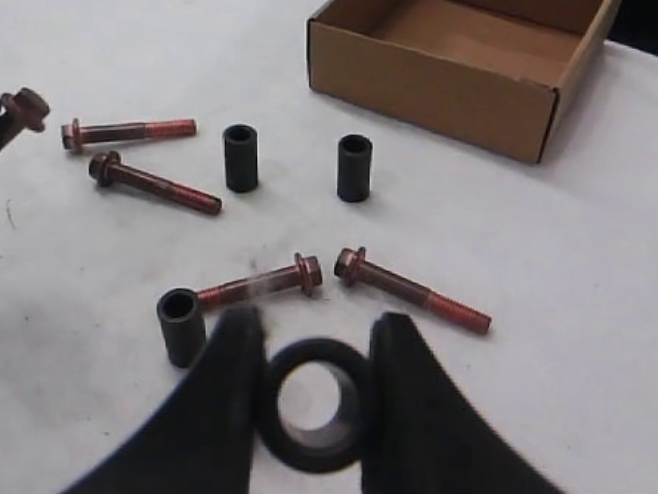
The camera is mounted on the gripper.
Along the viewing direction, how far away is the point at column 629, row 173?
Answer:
15.4 inches
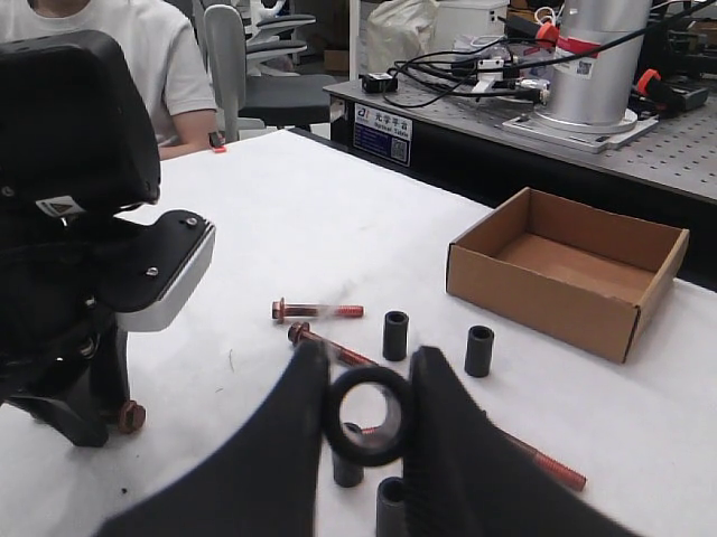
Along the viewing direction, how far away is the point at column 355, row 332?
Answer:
16.3 inches
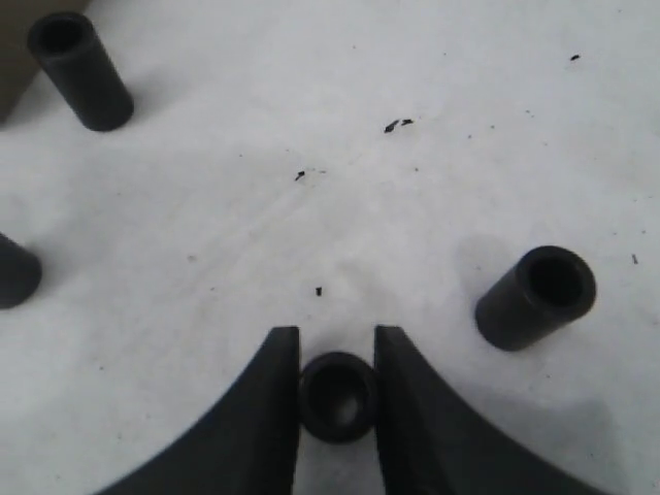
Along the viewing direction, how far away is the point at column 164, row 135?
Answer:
6.6 inches
